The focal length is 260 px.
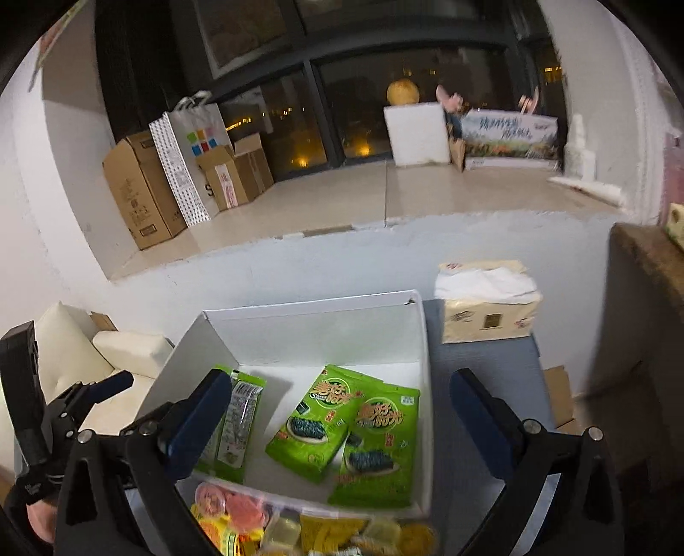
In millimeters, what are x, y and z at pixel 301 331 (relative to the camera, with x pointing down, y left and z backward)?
(44, 45, -322)

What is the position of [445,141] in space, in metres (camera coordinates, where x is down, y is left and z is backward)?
(-0.414, -0.290, -0.576)

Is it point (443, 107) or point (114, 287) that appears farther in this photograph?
point (114, 287)

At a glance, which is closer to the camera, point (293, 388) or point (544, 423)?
point (544, 423)

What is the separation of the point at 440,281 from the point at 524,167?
533 millimetres

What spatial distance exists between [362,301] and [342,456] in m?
0.171

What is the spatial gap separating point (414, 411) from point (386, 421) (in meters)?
0.033

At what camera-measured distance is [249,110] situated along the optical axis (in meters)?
0.763

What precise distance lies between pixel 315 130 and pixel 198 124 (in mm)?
413

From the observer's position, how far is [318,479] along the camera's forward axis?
0.223m

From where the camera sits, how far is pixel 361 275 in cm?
45.8

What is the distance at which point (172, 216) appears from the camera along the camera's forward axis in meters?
0.708

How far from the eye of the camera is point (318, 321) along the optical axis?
1.010 ft

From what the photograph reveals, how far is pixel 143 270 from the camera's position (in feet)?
1.906

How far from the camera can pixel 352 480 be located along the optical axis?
21.3 centimetres

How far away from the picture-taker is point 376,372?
0.327m

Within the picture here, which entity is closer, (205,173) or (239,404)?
(239,404)

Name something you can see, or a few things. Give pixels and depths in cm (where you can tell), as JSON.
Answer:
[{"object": "brown cabinet", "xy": [656, 260]}, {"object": "label-down pack", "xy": [234, 428], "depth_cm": 26.2}, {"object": "grey table", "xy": [482, 374]}, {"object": "face-up packs", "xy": [314, 428], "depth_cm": 26.6}, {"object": "tissue pack", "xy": [487, 308], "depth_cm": 27.9}, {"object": "box", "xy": [308, 306], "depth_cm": 29.9}]
